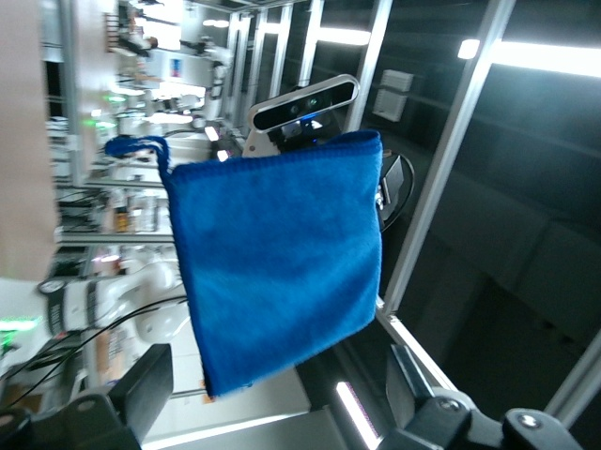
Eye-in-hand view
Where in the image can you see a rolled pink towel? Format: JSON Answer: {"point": null}
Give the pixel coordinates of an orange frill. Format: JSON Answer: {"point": null}
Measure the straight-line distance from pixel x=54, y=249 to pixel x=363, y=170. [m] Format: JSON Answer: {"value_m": 1.474}
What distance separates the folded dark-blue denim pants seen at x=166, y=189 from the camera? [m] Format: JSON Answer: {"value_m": null}
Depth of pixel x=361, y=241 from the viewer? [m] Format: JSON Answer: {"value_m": 0.250}
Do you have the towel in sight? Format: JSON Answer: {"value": true}
